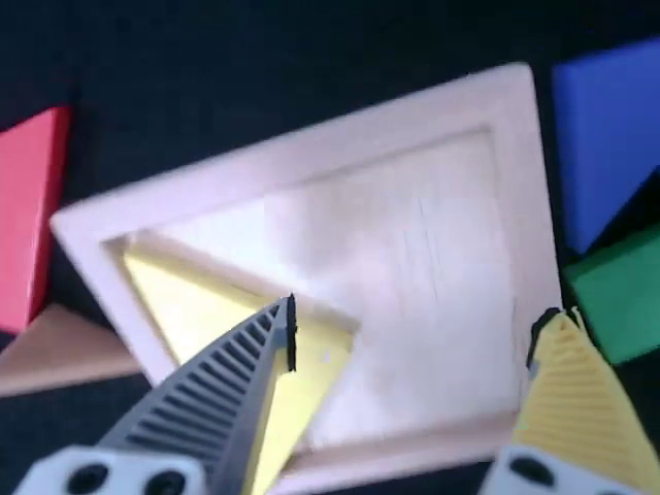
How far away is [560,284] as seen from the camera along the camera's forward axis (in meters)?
0.131

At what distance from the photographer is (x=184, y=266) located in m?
0.132

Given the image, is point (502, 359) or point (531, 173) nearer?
point (531, 173)

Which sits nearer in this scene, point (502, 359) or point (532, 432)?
point (532, 432)

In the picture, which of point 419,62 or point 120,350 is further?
point 120,350

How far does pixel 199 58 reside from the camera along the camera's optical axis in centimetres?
10.7

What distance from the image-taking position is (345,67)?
107 millimetres

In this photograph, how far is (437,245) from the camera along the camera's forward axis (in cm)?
12.7

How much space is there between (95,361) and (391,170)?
0.332 feet

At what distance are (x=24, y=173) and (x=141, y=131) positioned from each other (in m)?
0.032

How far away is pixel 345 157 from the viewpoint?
0.114m

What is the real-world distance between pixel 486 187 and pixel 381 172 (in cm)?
2.7

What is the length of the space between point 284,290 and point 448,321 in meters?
0.049

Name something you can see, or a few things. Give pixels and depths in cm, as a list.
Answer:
- wooden tray [310, 144]: 11.3 cm

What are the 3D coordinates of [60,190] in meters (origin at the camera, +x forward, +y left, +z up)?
(0.125, 0.069, 0.014)

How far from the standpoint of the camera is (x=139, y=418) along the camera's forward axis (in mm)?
85

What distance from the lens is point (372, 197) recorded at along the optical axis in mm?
122

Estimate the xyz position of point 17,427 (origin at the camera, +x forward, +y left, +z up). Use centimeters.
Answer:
(15.8, 10.2, -6.3)
